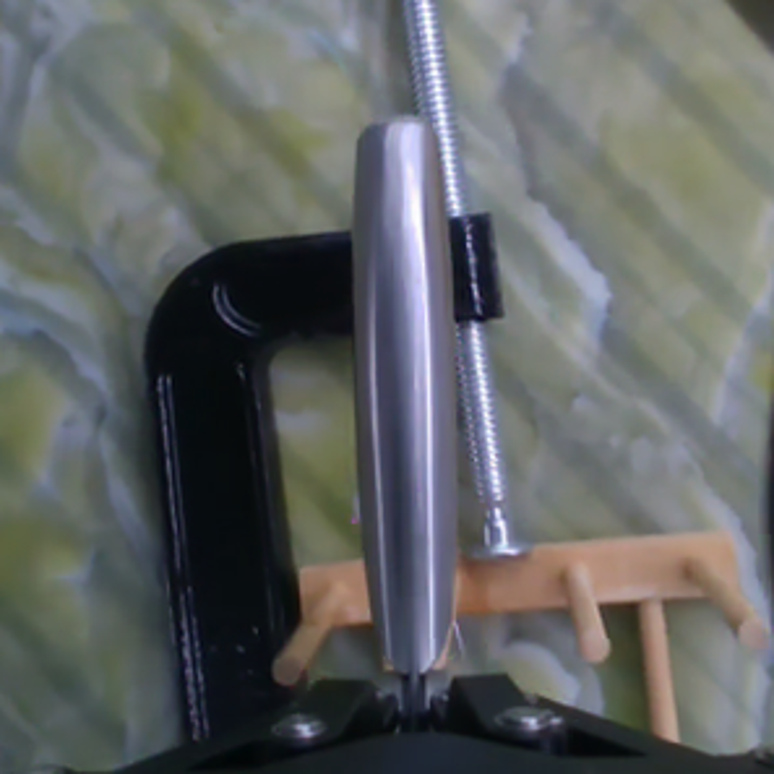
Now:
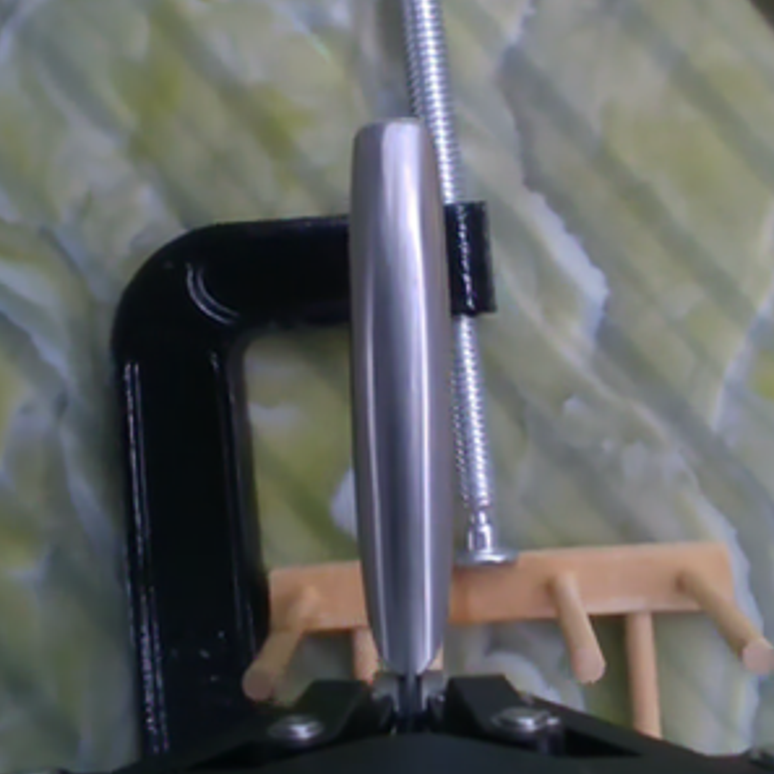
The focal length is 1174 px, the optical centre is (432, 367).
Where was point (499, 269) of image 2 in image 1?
[505, 276]
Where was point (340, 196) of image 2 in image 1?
[349, 206]
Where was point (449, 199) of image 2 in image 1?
[456, 211]
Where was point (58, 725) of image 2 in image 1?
[105, 720]
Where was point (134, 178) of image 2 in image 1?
[161, 201]
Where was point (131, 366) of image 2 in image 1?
[164, 378]
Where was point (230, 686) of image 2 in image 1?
[263, 679]
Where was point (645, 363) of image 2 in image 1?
[648, 362]
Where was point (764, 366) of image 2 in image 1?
[762, 360]
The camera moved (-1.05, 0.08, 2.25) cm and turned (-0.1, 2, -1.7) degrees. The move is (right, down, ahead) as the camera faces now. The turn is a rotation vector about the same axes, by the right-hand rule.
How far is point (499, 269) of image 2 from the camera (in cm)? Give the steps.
Match in image 1: (505, 276)
Lens distortion: small
Without the rotation = (505, 276) rotated by (0.1, -2, 1.7) degrees = (467, 276)
Shift in x = 467 - 499 = -32 px
Pixels from centre = 467 - 432 = 35 px
Depth = (focal length · move right - pixels from centre · move ahead) / shift = (1174 · (-1.05) - 35 · 2.25) / (-32) = (-1232.7 - 78.75) / (-32) = -1311.45 / (-32) = 41.0 cm
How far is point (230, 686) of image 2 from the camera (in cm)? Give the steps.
Match in image 1: (263, 679)
Lens distortion: small
Without the rotation = (263, 679) rotated by (0.1, -2, 1.7) degrees = (212, 673)
Shift in x = 212 - 230 = -18 px
Pixels from centre = 212 - 432 = -220 px
Depth = (focal length · move right - pixels from centre · move ahead) / shift = (1174 · (-1.05) - (-220) · 2.25) / (-18) = (-1232.7 - (-495)) / (-18) = -737.7 / (-18) = 41.0 cm
